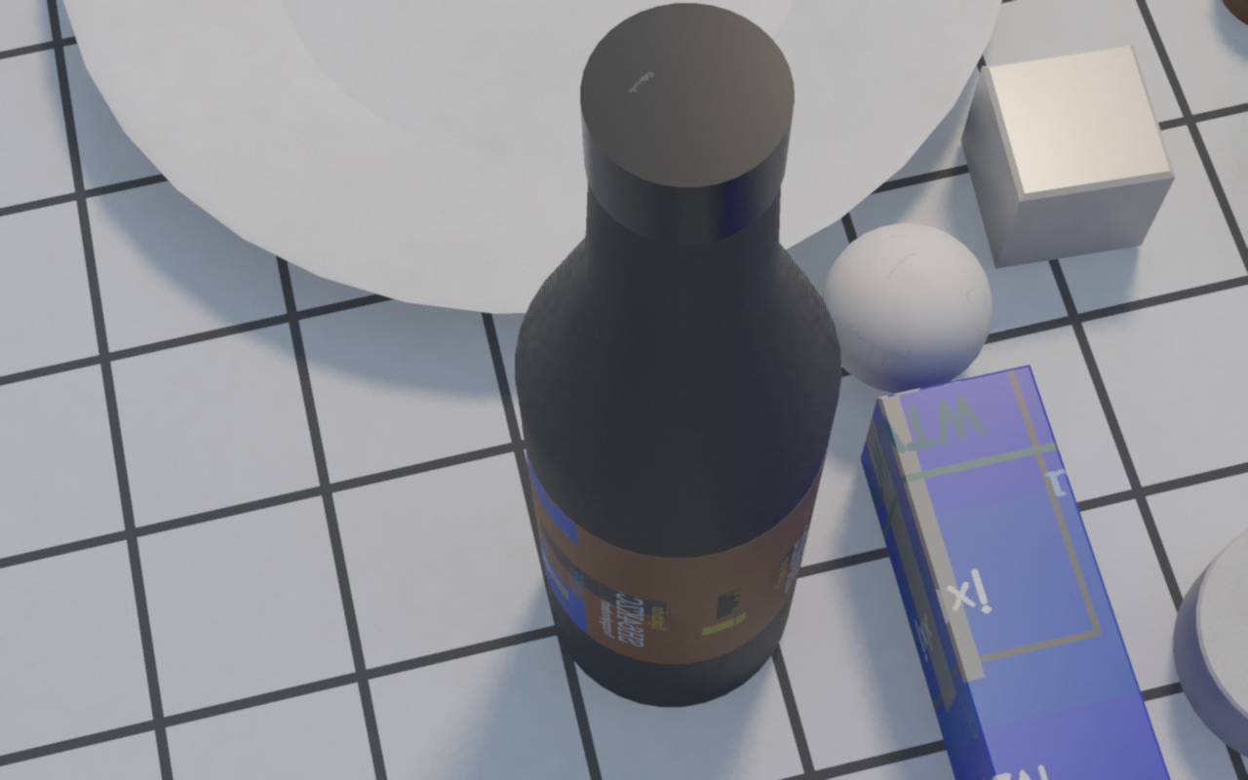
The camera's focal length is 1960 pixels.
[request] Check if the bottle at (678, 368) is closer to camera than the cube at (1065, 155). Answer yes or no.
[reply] yes
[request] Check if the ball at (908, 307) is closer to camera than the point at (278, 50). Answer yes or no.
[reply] yes
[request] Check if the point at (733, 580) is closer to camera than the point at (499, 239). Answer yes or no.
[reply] yes
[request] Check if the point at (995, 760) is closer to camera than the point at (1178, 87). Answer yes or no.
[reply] yes
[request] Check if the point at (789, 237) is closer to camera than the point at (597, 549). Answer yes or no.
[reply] no
